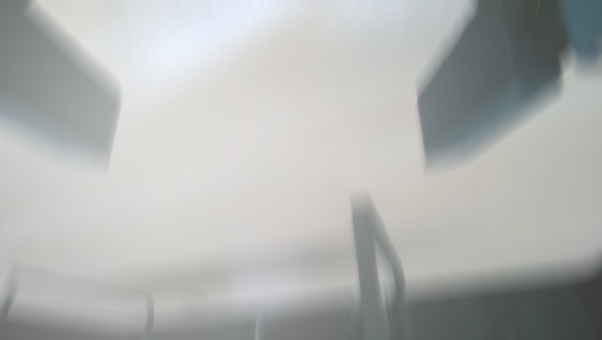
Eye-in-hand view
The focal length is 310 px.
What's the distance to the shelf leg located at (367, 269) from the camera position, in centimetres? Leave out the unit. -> 27.9
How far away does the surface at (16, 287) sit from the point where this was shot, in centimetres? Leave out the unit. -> 51.7
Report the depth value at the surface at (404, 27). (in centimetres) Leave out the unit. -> 15.7
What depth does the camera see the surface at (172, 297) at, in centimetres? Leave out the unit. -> 59.6
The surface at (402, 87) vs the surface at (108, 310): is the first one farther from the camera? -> No
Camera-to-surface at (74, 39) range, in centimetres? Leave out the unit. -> 15.6
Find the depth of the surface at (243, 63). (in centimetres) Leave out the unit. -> 17.1
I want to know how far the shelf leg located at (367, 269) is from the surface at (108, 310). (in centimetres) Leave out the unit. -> 68.0
